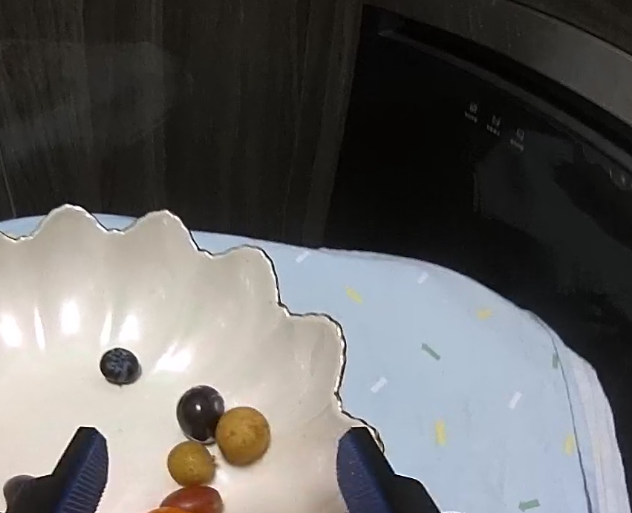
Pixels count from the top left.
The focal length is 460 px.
The estimated distance from the blueberry at (119,364) to the point at (571,283) is 37.3 centimetres.
Of the tan round fruit at (243,434) and the light blue speckled cloth at (454,364), the camera is farther from the light blue speckled cloth.
As the crow flies, the light blue speckled cloth at (454,364) to the tan round fruit at (243,434) is 15.9 centimetres.
The picture puts the black appliance at (550,171) at a depth of 35.8 centimetres.
The dark grape at (201,409) is at a depth of 20.7 centimetres.
The z-distance from the camera to the blueberry at (119,364) is 22.8 centimetres.
The nearer to the camera, of the point at (341,67) and the point at (103,137), is the point at (103,137).
